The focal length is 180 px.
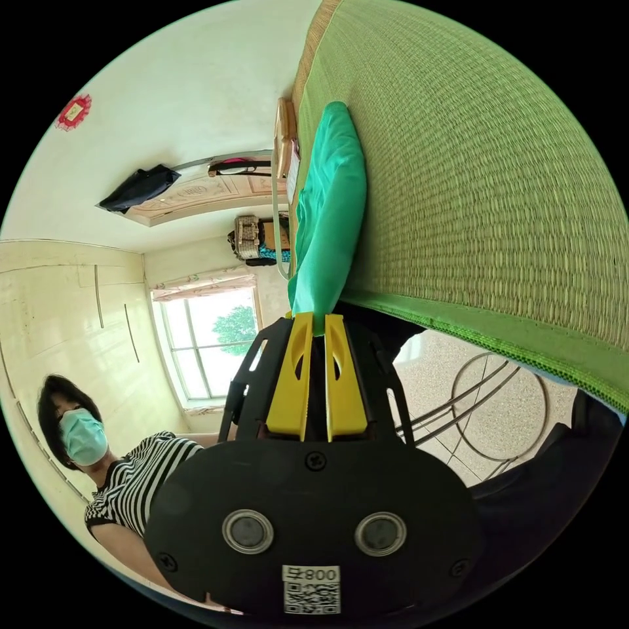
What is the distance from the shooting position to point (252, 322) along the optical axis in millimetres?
3605

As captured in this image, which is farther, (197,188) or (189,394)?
(189,394)

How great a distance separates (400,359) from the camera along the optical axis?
44.30 inches

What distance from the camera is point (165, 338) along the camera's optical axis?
3.25m

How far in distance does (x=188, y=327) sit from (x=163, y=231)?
2049 millimetres

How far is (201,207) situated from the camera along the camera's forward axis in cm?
185.6

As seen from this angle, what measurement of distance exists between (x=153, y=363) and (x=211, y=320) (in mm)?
1638

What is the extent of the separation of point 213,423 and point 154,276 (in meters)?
3.50

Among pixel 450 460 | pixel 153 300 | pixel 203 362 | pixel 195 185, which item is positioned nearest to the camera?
pixel 450 460

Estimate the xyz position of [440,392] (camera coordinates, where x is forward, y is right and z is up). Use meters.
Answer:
(0.800, 0.655, -0.394)

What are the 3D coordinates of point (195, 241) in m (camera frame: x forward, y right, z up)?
(2.845, -2.281, 1.439)

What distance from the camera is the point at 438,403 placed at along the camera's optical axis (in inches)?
32.14

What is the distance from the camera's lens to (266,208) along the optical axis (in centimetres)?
216.3

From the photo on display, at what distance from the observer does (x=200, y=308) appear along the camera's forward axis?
10.870 feet

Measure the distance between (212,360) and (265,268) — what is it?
2.34 m

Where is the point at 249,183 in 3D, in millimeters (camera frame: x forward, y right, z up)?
(1593, -728, 1442)

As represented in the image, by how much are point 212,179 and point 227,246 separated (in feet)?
5.92

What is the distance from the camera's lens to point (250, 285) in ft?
10.58

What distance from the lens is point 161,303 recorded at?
10.107 ft

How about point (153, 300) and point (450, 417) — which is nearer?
point (450, 417)

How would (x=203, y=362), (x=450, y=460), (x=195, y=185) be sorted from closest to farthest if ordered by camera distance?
(x=450, y=460), (x=195, y=185), (x=203, y=362)

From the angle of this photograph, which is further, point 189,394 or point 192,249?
point 189,394

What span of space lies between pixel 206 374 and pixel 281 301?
8.223 ft
